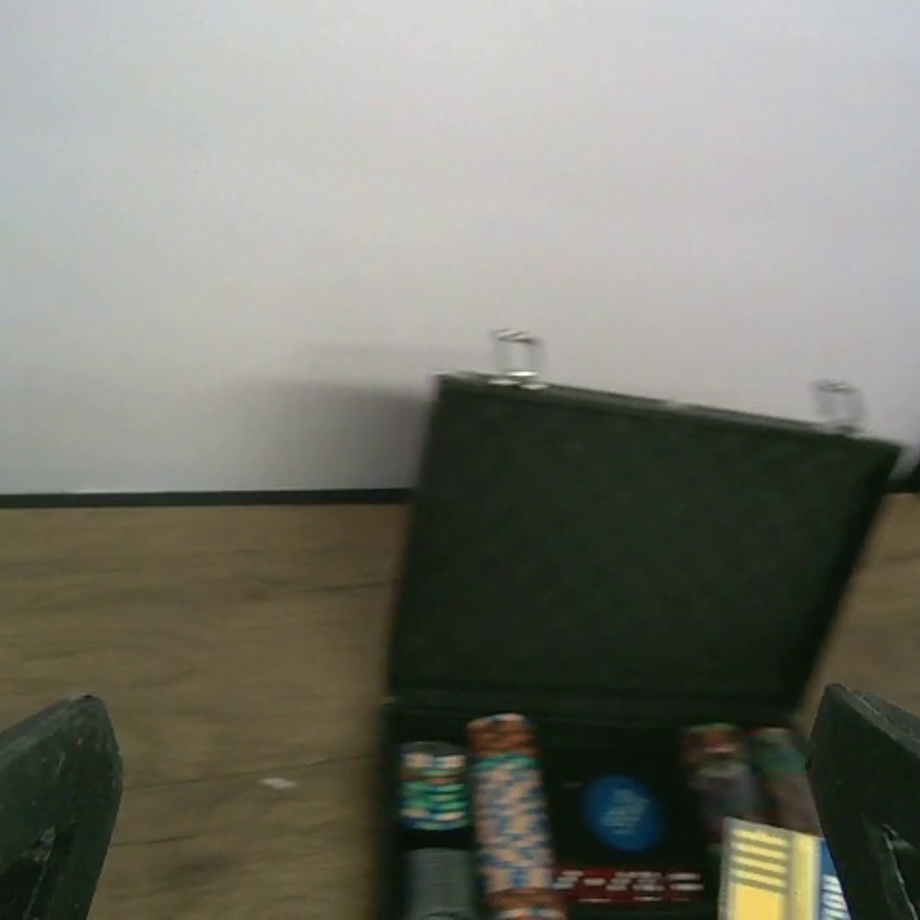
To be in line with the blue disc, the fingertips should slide 10 cm right.
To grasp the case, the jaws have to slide right.
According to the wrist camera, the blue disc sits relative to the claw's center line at 32 cm down.
